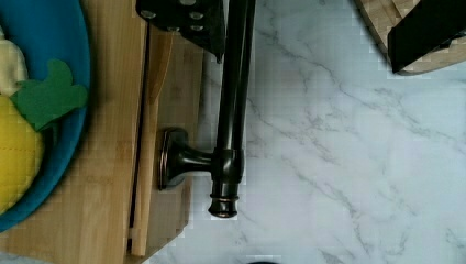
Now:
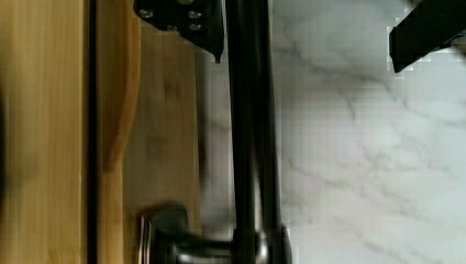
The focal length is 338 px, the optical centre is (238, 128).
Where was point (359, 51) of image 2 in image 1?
[318, 45]
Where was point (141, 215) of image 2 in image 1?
[165, 130]
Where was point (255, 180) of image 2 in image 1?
[230, 120]
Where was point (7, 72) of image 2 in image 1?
[97, 37]
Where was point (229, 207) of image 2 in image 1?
[211, 139]
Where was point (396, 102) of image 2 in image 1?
[334, 84]
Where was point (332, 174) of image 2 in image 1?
[285, 126]
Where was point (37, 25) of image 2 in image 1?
[118, 13]
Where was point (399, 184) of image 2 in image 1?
[326, 138]
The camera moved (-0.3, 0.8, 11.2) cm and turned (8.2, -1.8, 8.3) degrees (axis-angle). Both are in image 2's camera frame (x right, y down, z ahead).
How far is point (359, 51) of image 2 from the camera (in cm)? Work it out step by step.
Match in image 1: (318, 45)
Lens distortion: small
With the camera's turn undone = (318, 45) rotated by (-8.2, 1.8, -8.3) degrees = (318, 83)
Parallax in x = 318 - 359 = -41 px
Pixels from centre = 318 - 238 = 80 px
Depth = (focal length * move right - pixels from centre * move ahead) / parallax = (338 * (-0.3) - 80 * 11.2) / (-41) = (-101.4 - 896) / (-41) = -997.4 / (-41) = 24.3 cm
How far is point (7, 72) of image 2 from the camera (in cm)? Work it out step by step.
Match in image 1: (97, 37)
Lens distortion: small
With the camera's turn undone = (97, 37) rotated by (-8.2, 1.8, -8.3) degrees = (105, 107)
Parallax in x = 105 - 7 = 98 px
Pixels from centre = 105 - 238 = -133 px
Depth = (focal length * move right - pixels from centre * move ahead) / parallax = (338 * (-0.3) - (-133) * 11.2) / 98 = (-101.4 - (-1489.6)) / 98 = 1388.2 / 98 = 14.2 cm
